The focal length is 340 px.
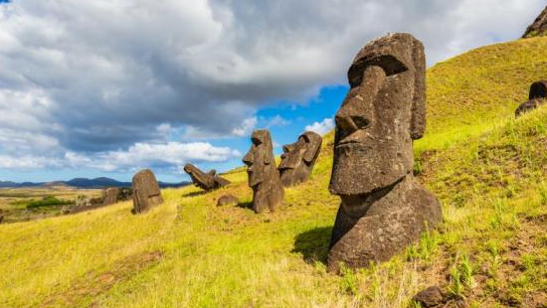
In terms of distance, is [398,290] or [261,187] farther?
[261,187]

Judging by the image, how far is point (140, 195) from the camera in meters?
19.9

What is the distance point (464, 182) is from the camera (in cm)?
976

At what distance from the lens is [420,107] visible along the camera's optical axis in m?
7.38

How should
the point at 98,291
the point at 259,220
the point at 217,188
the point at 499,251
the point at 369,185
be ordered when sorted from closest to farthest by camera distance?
1. the point at 499,251
2. the point at 369,185
3. the point at 98,291
4. the point at 259,220
5. the point at 217,188

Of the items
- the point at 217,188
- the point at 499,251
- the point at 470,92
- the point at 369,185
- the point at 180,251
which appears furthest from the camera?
the point at 470,92

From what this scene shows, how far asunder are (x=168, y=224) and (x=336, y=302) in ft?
37.9

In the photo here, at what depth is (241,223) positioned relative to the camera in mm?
13220

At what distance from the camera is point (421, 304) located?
4.44 metres

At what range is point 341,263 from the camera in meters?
6.38

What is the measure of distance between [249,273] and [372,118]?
399 cm

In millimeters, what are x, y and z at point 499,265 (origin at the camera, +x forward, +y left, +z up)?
(4614, -2958, -1461)

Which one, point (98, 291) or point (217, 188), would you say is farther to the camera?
point (217, 188)

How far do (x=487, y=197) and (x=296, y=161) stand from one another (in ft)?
40.8

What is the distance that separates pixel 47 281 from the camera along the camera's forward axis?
33.0 ft

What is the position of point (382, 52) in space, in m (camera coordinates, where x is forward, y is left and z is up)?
(7.19, -2.25, 2.09)

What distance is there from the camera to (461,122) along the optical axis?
2475 centimetres

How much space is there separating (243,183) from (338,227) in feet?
56.0

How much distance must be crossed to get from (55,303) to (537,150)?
12765 mm

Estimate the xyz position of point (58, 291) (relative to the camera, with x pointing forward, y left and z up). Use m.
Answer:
(9.13, 5.86, -3.74)

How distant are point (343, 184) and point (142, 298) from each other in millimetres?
4673

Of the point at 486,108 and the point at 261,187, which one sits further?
the point at 486,108

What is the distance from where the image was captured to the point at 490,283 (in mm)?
4306
